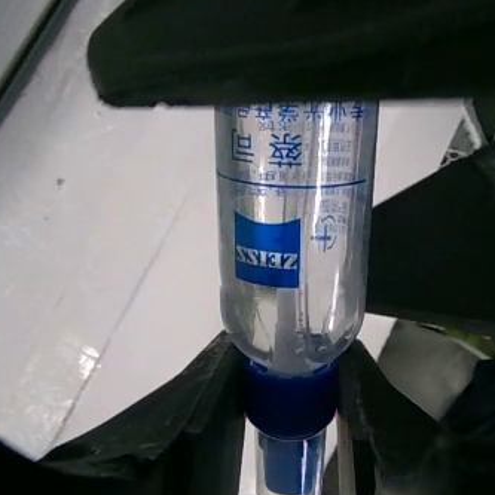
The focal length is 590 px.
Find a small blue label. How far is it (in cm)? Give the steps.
Location: (266, 247)
Endpoints: (265, 284), (268, 224)
Apparent span = √((268 - 265)² + (284 - 224)²) = 60 px
Physical span ≈ 1.2 cm
Distance = focal length · physical span / apparent span = 590 · 1.2 / 60 = 11.8 cm
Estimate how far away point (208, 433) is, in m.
0.087
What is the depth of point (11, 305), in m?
0.351
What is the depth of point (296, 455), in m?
0.137
